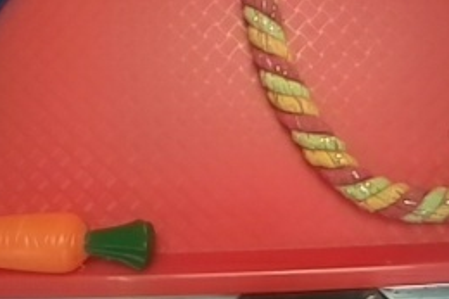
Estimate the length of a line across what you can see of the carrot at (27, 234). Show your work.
Real size ≈ 2.5 cm
Edge pixels: (27, 215), (27, 270)
Size in the image = 270 - 215 = 55 px
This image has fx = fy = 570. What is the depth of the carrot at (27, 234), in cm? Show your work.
Depth = focal length * real size / size in the image = 570 * 2.5 / 55 = 25.9 cm
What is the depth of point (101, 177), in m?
0.276
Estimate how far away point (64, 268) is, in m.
0.252
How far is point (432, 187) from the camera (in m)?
0.277
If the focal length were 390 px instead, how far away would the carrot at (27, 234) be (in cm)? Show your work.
Depth = focal length * real size / size in the image = 390 * 2.5 / 55 = 17.7 cm
